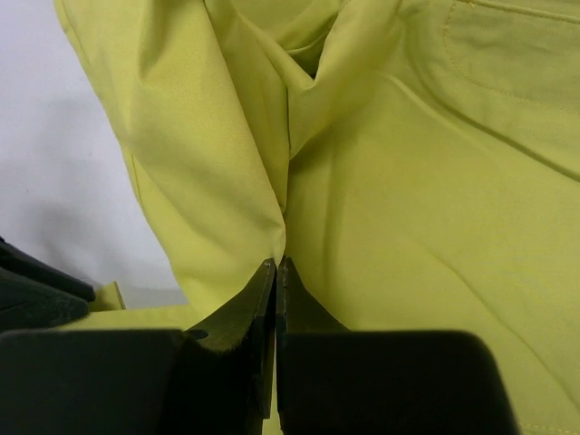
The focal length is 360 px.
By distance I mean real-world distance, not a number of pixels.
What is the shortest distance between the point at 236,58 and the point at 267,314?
4.49 inches

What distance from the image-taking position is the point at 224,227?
0.533 feet

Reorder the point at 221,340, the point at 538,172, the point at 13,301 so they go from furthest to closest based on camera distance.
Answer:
the point at 13,301
the point at 538,172
the point at 221,340

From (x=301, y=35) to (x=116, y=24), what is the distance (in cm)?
9.8

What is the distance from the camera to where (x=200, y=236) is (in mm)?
185

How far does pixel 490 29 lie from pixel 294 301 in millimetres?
159

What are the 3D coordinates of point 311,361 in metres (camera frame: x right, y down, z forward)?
(0.002, 0.013, 0.032)

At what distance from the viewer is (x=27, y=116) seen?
0.397 metres

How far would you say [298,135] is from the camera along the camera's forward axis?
0.686 feet

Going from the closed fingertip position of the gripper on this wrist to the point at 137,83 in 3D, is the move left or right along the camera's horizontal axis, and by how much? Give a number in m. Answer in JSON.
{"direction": "left", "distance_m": 0.054}

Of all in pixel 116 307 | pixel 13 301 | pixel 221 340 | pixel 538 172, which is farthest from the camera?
pixel 116 307

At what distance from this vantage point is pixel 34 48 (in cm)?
39.5

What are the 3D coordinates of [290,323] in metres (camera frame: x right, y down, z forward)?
(0.000, 0.024, 0.082)

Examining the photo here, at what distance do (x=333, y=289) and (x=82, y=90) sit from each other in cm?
32.2

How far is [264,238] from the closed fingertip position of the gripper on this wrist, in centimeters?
1.5

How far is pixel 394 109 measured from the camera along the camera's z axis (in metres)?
0.204

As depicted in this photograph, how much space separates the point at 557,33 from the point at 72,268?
1.335 feet

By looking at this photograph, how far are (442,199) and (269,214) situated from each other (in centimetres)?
10.4

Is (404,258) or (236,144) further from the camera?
(404,258)

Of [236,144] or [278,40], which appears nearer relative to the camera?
[236,144]

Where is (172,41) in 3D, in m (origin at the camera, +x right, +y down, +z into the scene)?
(-0.045, -0.068, 0.135)

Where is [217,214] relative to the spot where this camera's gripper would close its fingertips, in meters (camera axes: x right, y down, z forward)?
(-0.027, -0.022, 0.009)

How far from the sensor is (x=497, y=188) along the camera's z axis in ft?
0.599

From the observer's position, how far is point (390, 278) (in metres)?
0.204

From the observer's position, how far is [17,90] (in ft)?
1.340

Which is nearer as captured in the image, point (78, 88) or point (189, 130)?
point (189, 130)

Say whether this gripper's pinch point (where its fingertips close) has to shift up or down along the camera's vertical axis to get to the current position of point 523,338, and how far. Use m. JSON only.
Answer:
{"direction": "down", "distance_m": 0.038}
